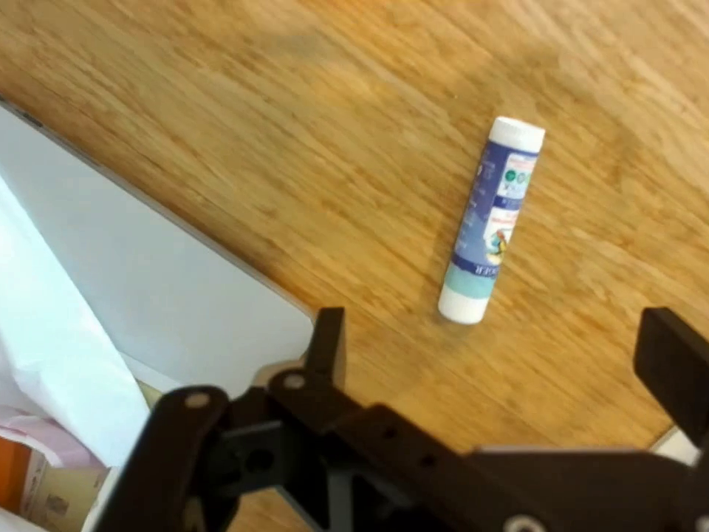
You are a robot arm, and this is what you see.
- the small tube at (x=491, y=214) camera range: 24.6 centimeters
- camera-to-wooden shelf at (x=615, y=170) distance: 24.0 centimeters
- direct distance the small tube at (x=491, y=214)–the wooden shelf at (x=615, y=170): 6.0 centimeters
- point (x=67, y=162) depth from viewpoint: 28.5 centimeters
